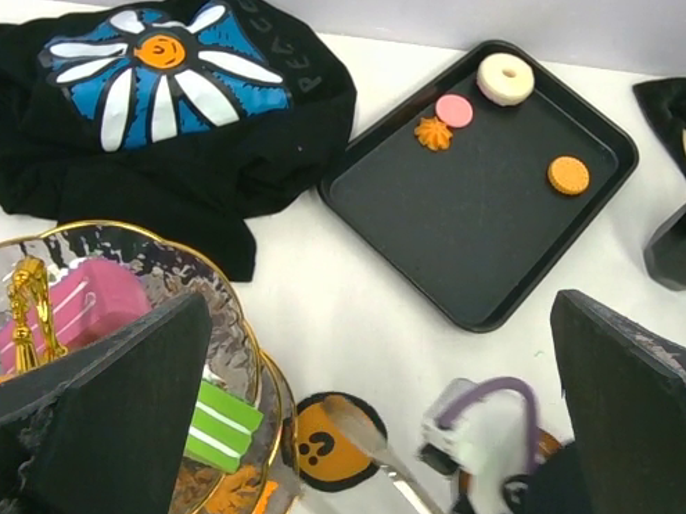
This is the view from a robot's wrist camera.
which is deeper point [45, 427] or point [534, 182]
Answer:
Seen from the camera, of point [45, 427] and point [534, 182] the further one is point [534, 182].
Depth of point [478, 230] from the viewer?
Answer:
From the lens, point [478, 230] is about 62.8 cm away.
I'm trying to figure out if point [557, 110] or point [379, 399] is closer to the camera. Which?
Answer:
Depth-wise, of point [557, 110] and point [379, 399], the nearer is point [379, 399].
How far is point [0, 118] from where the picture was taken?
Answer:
From where the picture was taken, point [0, 118] is about 56.5 cm away.
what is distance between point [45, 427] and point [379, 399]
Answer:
The distance of point [45, 427] from point [379, 399] is about 47.6 cm.
